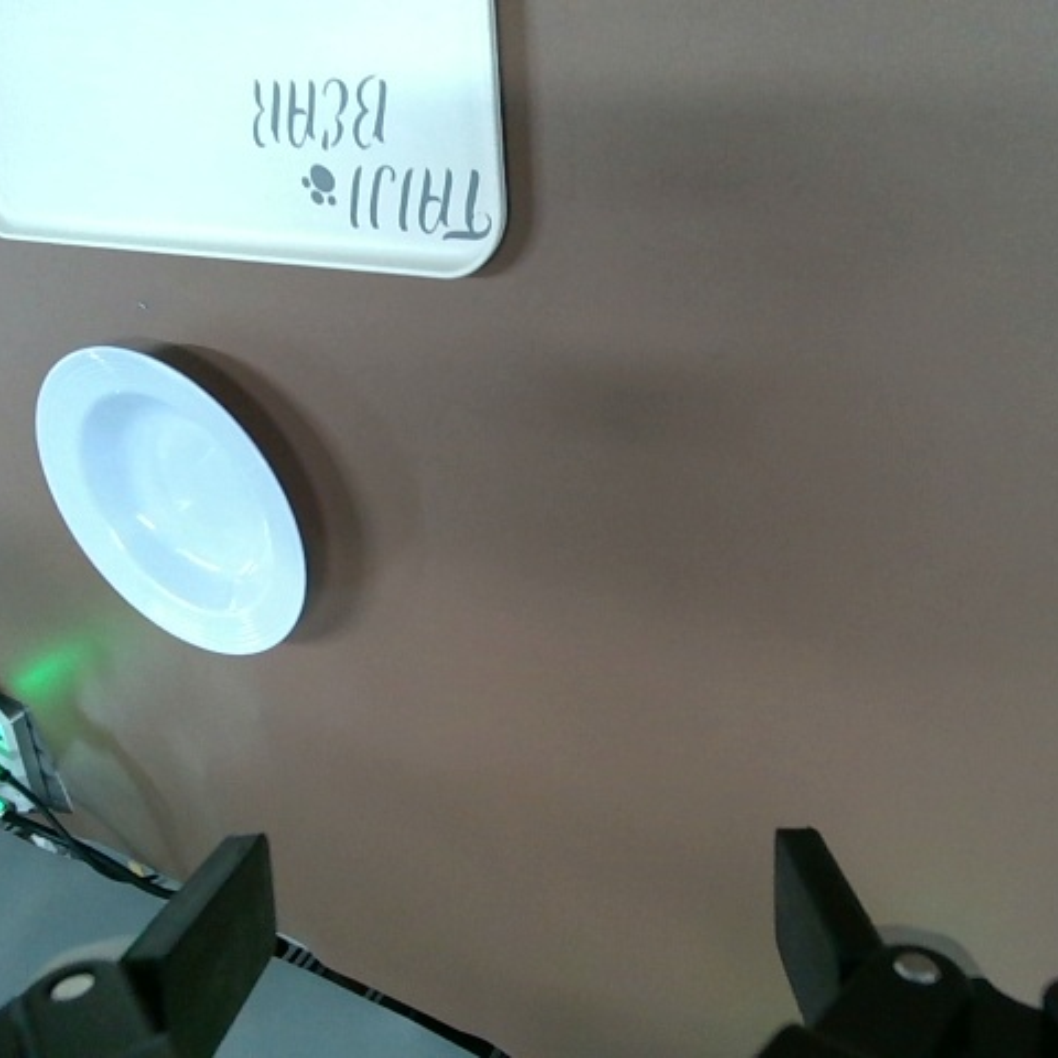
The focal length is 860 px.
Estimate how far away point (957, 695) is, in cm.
40.8
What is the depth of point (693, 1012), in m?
0.623
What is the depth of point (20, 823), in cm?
88.1
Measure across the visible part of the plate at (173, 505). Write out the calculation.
Actual span ~ 21.5 cm
Edge pixels: (60, 361), (282, 639)
Span in pixels = sqrt((282 - 60)**2 + (639 - 361)**2) = 356 px
